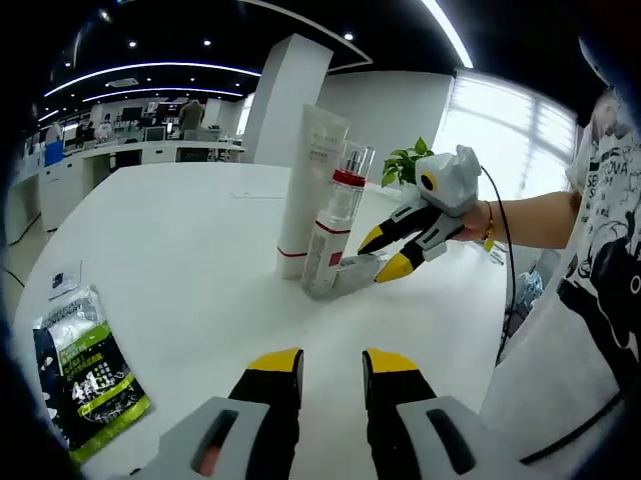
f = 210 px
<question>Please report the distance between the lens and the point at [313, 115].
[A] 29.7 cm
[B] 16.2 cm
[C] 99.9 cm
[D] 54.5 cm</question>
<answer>B</answer>
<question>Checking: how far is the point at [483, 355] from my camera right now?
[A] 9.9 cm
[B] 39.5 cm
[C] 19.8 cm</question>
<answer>C</answer>
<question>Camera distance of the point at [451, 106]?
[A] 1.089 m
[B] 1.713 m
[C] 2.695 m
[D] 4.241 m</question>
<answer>B</answer>
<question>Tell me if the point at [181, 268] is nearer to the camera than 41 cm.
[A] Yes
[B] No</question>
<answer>A</answer>
